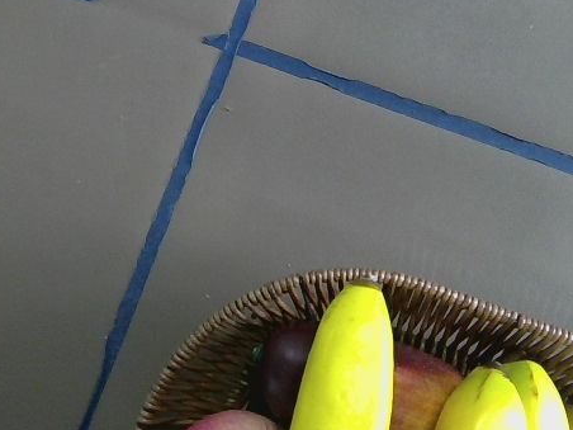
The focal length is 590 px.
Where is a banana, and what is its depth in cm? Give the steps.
Pixel: (340, 417)
Opposite edges: (300, 383), (391, 396)
Span in the image = sqrt((391 - 300)^2 + (396 - 383)^2) = 92 px
Actual span: about 3.8 cm
Distance from the camera = focal length * actual span / span in the image = 590 * 3.8 / 92 = 24.4 cm
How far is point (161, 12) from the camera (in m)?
0.355
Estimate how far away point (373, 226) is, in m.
0.339
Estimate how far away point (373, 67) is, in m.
0.343
